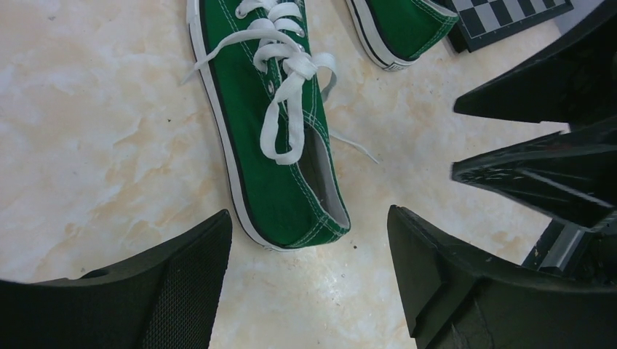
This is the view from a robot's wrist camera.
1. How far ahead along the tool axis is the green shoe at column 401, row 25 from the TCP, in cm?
20.5
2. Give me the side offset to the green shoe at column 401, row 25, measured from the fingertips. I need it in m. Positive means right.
+0.080
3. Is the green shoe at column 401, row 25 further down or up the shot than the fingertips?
up
